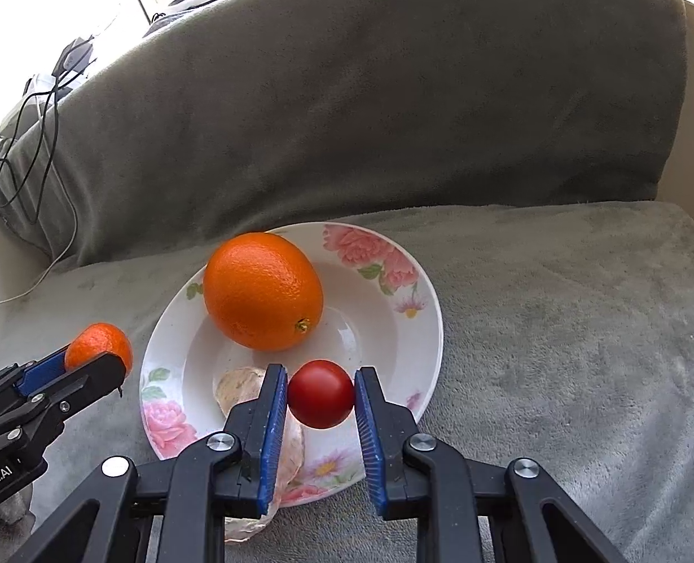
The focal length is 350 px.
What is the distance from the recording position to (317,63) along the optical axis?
0.203m

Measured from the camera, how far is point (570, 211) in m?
0.222

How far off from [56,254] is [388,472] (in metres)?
0.562

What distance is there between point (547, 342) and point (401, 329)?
8.4 centimetres

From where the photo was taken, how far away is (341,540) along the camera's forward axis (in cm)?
12.7

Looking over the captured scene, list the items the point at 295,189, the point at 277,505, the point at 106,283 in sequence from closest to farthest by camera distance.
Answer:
the point at 277,505 < the point at 295,189 < the point at 106,283

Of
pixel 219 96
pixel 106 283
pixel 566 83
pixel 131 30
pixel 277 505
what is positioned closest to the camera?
pixel 277 505

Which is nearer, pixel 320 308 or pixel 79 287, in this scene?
pixel 320 308

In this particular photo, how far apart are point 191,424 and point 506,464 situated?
0.165m

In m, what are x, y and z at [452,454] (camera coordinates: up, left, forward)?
(-0.041, -0.026, 0.074)

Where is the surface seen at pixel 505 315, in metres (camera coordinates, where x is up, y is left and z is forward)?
(-0.019, -0.092, 0.186)

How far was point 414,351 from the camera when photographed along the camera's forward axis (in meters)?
0.163

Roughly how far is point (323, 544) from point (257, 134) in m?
0.275

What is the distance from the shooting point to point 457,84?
0.659ft

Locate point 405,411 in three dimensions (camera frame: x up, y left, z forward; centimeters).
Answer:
(-3.8, -1.8, 9.7)

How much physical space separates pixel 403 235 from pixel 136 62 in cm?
25.4

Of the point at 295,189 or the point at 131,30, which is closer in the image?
the point at 295,189

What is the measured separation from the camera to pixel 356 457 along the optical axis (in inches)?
5.26

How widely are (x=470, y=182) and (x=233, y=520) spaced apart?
0.872 ft

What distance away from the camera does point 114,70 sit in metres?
0.202

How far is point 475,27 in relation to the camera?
16.8 cm

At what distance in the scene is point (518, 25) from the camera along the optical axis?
0.158 m
